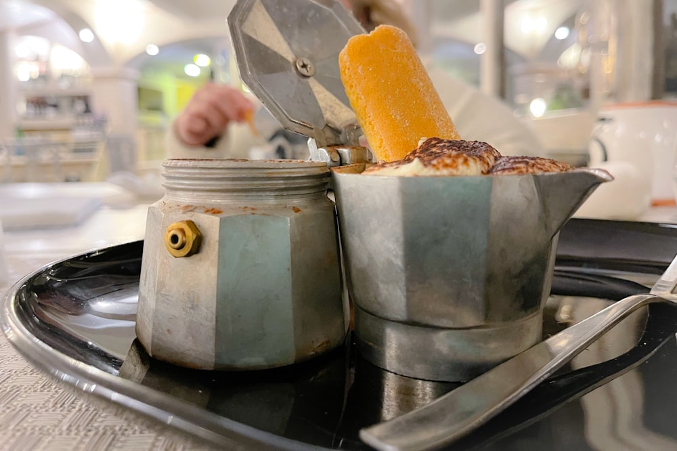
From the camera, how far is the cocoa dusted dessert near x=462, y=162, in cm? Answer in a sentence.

Measured from the camera, the cocoa dusted dessert near x=462, y=162 is 28.2 centimeters away.

